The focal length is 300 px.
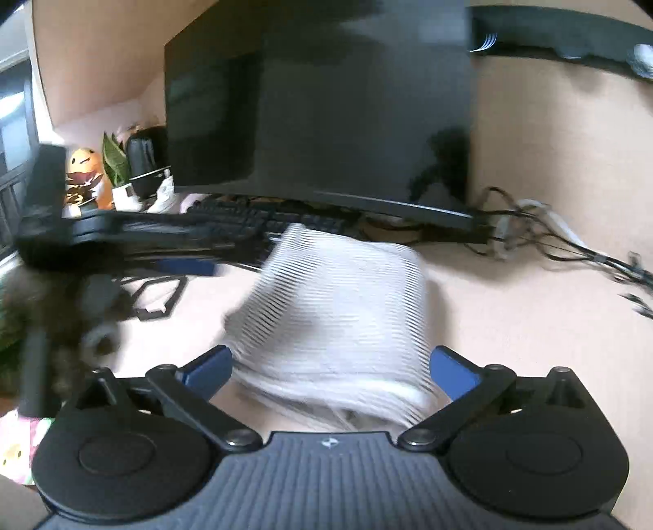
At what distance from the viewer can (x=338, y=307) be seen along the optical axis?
0.727 ft

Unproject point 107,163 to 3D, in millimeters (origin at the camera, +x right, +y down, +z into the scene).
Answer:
(-855, -447, 877)

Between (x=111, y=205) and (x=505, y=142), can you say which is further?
(x=111, y=205)

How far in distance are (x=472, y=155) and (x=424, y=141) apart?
49 mm

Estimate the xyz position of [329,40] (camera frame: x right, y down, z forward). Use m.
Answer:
(-0.002, -0.276, 0.272)

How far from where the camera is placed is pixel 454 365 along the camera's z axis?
0.363 feet

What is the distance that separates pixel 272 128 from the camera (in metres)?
0.38

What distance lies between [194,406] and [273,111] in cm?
40.2

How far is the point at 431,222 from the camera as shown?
29.0 centimetres

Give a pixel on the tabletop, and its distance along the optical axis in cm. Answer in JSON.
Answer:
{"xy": [510, 318], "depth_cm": 27.7}

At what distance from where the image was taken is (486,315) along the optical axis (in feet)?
0.94

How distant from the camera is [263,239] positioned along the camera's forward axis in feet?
1.41

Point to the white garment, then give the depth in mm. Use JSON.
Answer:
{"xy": [343, 310], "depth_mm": 218}

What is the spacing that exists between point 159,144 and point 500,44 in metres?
1.02

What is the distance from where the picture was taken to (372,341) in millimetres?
194

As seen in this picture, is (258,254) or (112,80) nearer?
(258,254)

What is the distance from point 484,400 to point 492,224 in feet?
1.25

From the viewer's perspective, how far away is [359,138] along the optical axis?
1.004 feet

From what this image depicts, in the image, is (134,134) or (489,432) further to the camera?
(134,134)
